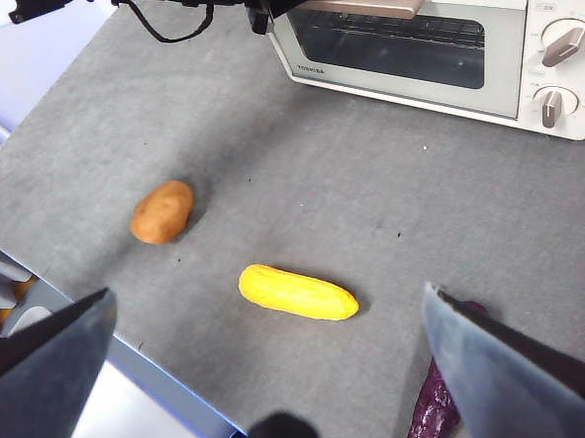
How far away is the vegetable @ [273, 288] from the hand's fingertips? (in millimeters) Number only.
340
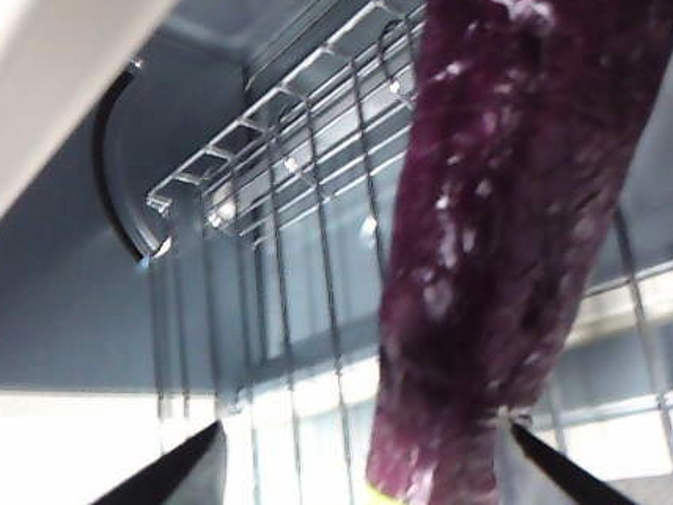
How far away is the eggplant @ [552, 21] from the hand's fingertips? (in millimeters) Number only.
80
